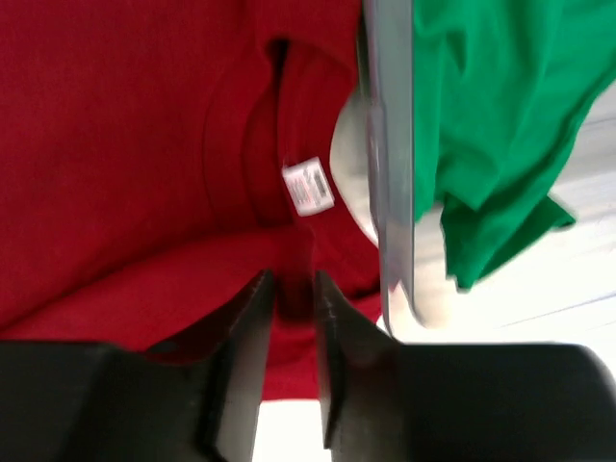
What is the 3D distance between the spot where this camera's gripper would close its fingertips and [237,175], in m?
0.074

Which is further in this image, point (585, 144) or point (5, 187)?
point (585, 144)

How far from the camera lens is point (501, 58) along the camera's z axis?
0.583 feet

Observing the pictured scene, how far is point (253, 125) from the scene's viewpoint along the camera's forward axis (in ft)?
0.611

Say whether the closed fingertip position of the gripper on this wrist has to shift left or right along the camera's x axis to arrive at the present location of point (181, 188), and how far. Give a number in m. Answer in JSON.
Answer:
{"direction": "left", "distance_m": 0.059}

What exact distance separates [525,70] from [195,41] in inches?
6.13

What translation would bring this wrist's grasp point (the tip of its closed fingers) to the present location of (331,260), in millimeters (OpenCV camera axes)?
(20, -2, 79)

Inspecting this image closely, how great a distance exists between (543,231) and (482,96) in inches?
3.05

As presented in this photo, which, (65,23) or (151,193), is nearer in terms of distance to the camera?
(65,23)

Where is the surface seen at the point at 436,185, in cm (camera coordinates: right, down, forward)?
(6.7, -2.7, 19.7)

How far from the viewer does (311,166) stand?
0.190m

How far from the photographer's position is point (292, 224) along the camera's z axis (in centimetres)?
21.3

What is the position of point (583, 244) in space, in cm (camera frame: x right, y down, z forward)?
(20.9, 0.6, 28.3)

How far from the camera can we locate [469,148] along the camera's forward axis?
0.190 metres

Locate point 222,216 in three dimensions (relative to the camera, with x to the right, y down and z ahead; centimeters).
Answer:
(-4.7, -1.1, 20.5)

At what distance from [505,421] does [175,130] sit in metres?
0.181

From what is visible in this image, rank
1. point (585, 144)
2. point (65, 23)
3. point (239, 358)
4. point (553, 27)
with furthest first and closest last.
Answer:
1. point (585, 144)
2. point (553, 27)
3. point (65, 23)
4. point (239, 358)

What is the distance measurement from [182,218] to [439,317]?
0.650 feet

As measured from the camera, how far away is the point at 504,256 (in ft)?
0.640

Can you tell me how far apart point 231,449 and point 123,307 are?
0.518 ft

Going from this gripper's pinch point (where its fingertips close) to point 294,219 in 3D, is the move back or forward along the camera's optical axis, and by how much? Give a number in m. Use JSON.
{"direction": "forward", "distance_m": 0.060}

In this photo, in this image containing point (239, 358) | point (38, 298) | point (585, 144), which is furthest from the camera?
point (585, 144)

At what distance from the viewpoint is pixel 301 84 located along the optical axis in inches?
6.90

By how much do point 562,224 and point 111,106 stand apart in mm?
237

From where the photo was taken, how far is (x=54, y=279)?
198mm

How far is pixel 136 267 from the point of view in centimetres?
20.5

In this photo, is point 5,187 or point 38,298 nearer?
point 5,187
